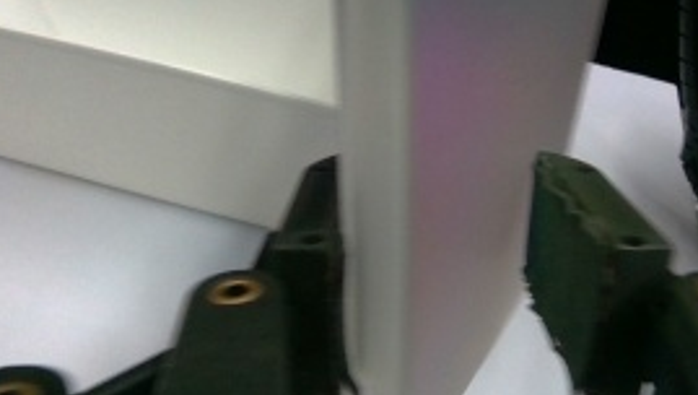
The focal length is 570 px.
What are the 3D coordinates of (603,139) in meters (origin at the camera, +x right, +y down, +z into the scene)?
(0.171, -0.039, 0.366)

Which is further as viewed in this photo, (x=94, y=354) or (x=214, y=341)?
(x=94, y=354)

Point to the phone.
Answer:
(468, 131)

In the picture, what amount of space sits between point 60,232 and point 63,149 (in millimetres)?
41

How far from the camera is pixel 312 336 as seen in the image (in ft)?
0.27

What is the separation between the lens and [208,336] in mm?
65

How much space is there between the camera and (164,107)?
0.808 feet

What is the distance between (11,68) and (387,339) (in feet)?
0.78

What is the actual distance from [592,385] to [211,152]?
0.686ft

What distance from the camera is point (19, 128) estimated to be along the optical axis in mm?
290

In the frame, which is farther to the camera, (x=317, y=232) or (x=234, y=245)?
(x=234, y=245)

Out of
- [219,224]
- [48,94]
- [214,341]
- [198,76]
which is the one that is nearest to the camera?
[214,341]

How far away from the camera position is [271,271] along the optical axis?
0.08m

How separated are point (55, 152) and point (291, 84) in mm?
127

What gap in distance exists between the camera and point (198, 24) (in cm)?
32.0

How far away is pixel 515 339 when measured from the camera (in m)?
0.26

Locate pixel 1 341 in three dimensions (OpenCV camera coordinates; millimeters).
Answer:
(-145, 60, 250)

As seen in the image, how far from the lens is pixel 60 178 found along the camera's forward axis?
1.029 ft
